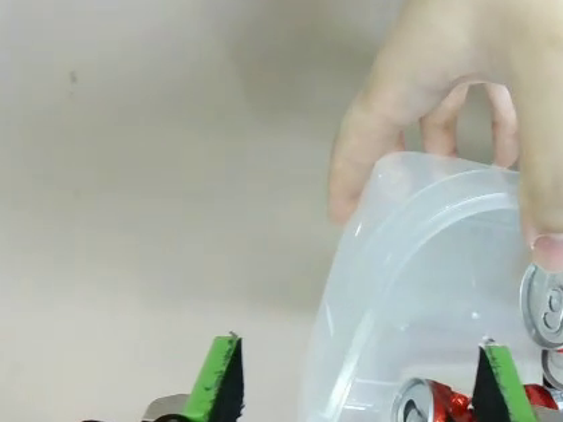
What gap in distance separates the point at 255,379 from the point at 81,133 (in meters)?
0.279

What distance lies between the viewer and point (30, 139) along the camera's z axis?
0.347 m

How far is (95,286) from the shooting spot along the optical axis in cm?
40.0

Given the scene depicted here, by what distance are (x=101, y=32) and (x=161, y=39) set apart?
4.6 centimetres

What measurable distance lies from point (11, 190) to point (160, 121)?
0.140 metres

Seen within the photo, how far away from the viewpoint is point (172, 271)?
40.2cm

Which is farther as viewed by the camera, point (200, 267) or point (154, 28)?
point (200, 267)

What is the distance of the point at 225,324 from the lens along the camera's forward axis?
42.8 centimetres

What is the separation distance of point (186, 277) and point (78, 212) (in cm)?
10.7

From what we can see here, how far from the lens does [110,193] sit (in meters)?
0.371

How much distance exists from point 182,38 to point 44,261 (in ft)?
0.716

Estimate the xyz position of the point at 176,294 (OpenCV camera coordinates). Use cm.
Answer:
(-9.2, 7.1, 41.1)

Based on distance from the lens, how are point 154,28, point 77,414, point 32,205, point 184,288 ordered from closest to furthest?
1. point 154,28
2. point 32,205
3. point 184,288
4. point 77,414

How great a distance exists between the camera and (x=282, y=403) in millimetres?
472

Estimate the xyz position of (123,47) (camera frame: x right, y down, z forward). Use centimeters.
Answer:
(-11.6, -11.9, 33.1)

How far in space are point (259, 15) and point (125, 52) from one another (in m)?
0.101

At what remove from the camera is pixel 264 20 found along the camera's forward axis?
0.335m

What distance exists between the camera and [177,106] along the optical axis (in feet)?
1.155

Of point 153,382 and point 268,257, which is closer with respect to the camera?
point 268,257

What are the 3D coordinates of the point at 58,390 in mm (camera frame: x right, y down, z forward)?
(-232, 178, 439)

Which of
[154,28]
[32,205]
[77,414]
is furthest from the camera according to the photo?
[77,414]

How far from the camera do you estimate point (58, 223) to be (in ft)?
1.228
